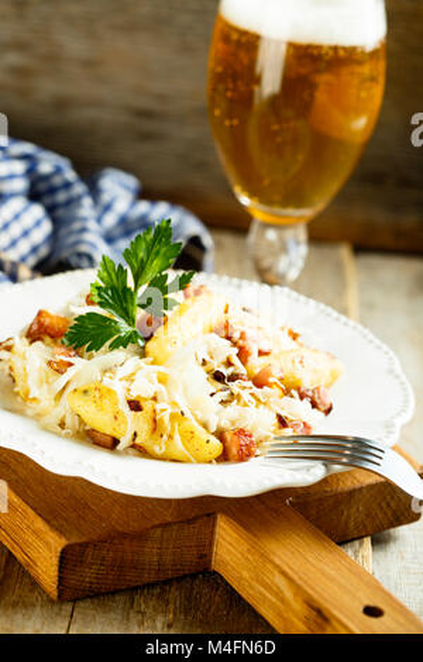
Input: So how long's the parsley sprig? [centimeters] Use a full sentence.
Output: The actual length of the parsley sprig is close to 7cm.
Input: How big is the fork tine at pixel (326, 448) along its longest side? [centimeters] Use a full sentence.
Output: The overall length of the fork tine at pixel (326, 448) works out to 5cm.
